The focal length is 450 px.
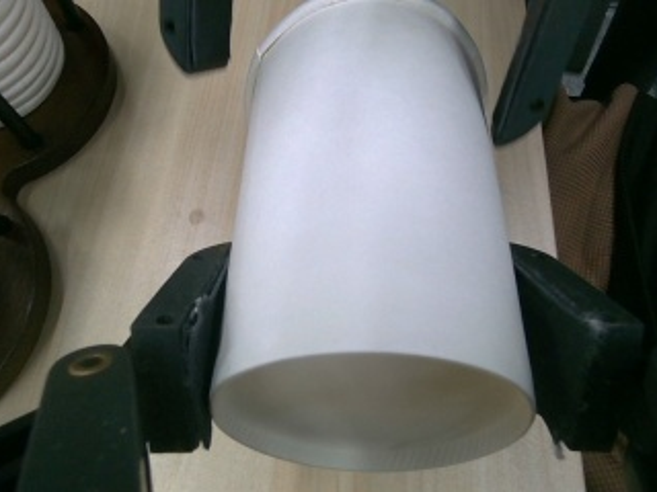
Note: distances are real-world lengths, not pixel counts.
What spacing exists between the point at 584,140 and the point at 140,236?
26.4cm

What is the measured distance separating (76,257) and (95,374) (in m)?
0.131

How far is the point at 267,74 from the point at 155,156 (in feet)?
0.376

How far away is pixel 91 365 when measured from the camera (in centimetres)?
6.2

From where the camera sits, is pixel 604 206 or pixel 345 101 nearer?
pixel 345 101

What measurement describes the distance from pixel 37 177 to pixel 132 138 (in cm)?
4.1

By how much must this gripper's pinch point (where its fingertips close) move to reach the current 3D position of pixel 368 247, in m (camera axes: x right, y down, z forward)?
(-0.002, -0.007, -0.049)

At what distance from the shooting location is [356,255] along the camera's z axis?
6.4 cm

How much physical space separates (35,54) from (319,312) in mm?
182

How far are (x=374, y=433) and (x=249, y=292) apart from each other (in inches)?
1.49

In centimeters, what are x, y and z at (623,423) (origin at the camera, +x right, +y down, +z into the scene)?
(4.5, 2.7, 6.8)

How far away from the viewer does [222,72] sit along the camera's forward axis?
21.2 cm

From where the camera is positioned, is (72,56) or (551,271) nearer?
(551,271)

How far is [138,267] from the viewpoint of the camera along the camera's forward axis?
0.565 ft

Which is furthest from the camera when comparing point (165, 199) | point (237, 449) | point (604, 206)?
point (604, 206)

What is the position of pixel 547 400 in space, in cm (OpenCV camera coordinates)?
(3.8, 2.7, 7.7)

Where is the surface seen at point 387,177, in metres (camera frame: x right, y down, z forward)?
(0.009, -0.011, 0.070)

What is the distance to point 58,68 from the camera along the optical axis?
0.188 m

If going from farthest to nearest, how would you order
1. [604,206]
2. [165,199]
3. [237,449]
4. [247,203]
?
1. [604,206]
2. [165,199]
3. [237,449]
4. [247,203]

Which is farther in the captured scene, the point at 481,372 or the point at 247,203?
the point at 247,203

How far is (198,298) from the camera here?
0.072 metres

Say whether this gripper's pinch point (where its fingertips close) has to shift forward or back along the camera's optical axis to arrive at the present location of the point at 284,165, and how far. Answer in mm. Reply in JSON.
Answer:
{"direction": "back", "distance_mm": 37}

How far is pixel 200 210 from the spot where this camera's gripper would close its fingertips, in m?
0.096

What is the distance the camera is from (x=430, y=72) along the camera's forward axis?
8.4 centimetres

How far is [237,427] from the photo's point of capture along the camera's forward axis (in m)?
0.079

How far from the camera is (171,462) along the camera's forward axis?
148 millimetres

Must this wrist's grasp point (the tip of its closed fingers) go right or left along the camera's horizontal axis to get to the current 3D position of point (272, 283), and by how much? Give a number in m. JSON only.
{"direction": "left", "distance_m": 0.017}
